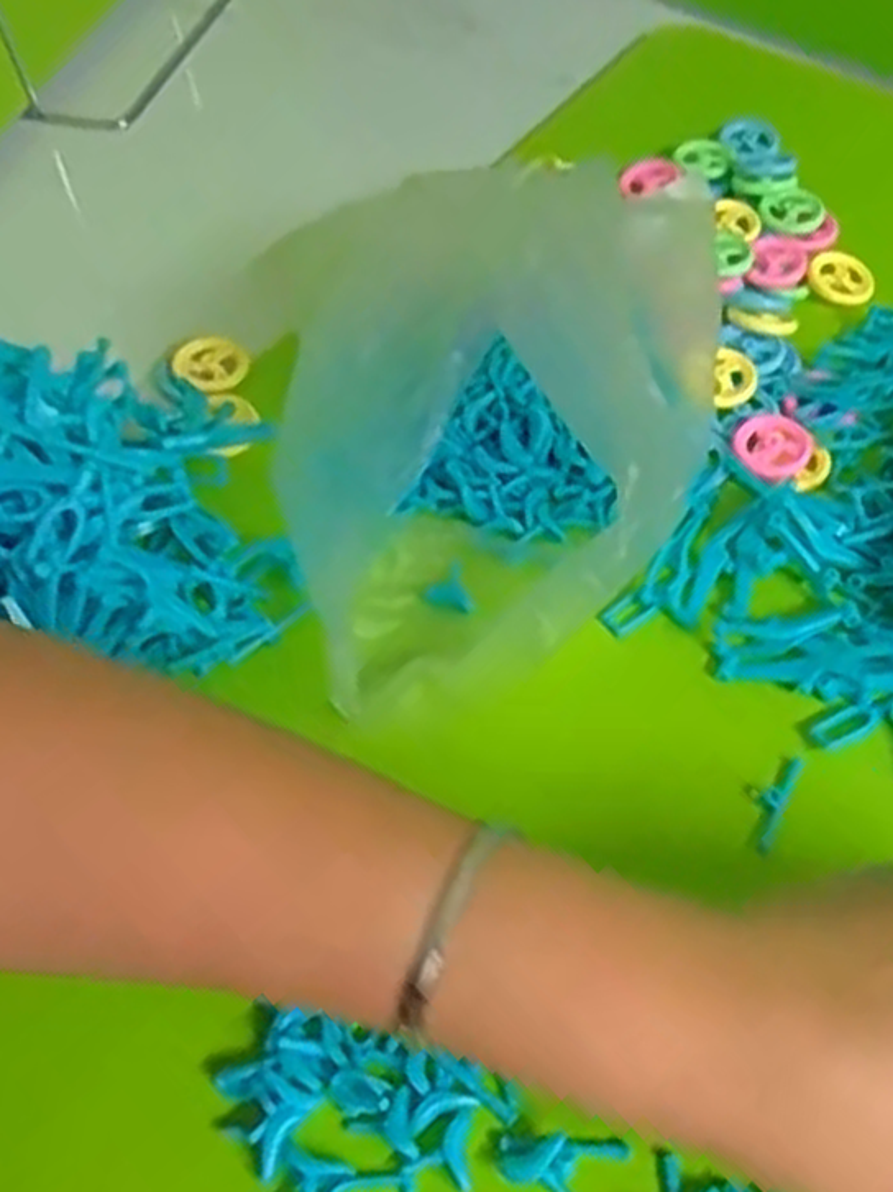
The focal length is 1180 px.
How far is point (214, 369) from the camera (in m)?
0.480
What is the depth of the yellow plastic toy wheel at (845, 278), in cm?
50.4
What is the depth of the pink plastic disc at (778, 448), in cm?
45.3
